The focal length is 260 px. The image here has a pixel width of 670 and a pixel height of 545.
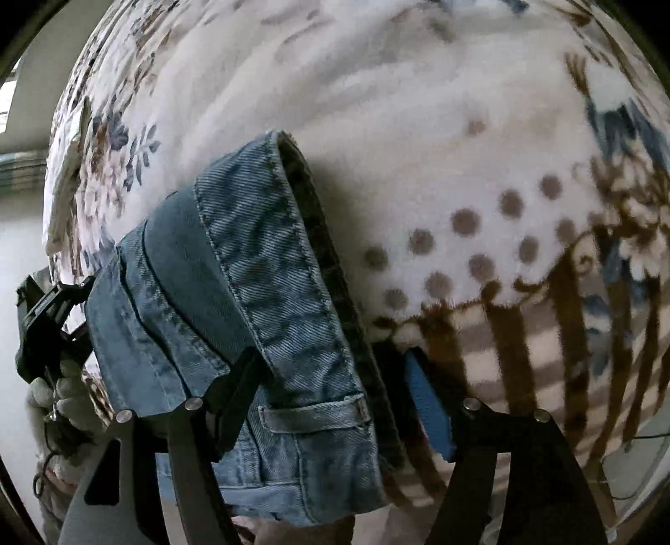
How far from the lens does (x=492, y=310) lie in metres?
0.088

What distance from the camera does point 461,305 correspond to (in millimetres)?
93

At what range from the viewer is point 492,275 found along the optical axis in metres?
0.084

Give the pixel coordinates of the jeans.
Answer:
[251,302]
